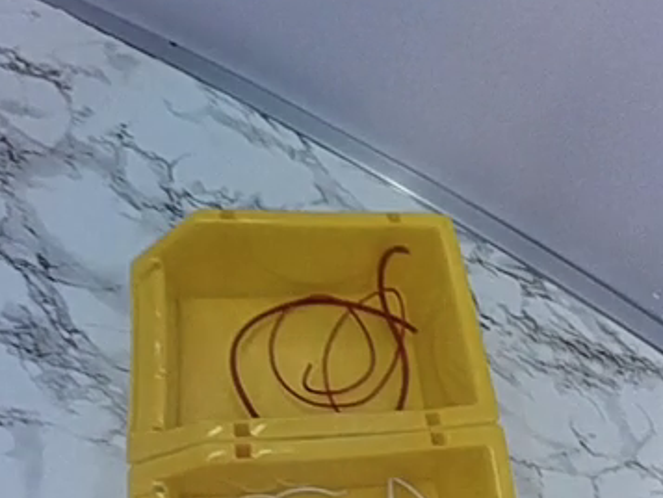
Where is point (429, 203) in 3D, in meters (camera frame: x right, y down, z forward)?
(0.071, -0.033, 0.456)

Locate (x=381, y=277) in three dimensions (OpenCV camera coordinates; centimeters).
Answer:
(2.9, 1.7, 37.5)

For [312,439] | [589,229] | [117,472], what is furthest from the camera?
[589,229]

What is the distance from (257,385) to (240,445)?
0.095m

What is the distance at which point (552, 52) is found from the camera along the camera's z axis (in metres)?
0.355

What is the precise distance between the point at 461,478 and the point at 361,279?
130mm

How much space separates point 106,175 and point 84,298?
9.5cm

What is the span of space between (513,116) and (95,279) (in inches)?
11.29

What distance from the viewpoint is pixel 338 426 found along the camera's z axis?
10.89 inches

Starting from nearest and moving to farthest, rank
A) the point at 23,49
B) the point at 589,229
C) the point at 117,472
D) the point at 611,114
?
the point at 117,472
the point at 611,114
the point at 589,229
the point at 23,49

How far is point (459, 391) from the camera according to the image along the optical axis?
1.047 ft

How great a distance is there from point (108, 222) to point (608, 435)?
0.358 metres

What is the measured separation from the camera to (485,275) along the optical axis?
0.432m

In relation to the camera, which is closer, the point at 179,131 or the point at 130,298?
the point at 130,298

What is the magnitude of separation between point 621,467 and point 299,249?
252 mm

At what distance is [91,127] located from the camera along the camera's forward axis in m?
0.442

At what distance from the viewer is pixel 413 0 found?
379mm

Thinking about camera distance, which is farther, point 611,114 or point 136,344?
point 611,114

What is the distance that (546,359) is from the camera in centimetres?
40.7

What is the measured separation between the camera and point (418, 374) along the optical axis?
37.6cm

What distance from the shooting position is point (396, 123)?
463mm

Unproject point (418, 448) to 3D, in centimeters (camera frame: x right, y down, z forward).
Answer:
(4.0, 9.0, 27.8)

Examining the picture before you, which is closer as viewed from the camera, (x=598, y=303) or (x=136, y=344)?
(x=136, y=344)
